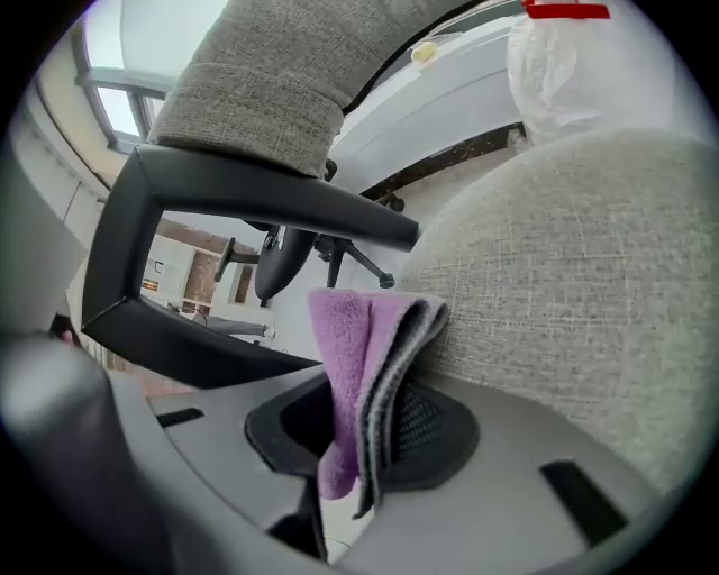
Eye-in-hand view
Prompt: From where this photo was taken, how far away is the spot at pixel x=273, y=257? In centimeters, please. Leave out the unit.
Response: 54.9

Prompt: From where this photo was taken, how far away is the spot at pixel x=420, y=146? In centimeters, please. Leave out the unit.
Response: 55.8

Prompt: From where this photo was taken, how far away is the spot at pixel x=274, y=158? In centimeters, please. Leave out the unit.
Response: 7.7

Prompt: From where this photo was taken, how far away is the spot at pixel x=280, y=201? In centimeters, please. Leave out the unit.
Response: 8.8

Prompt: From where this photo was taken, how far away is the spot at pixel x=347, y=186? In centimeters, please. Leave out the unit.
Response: 87.4

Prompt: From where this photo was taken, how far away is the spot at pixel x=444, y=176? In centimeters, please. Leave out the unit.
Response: 62.2

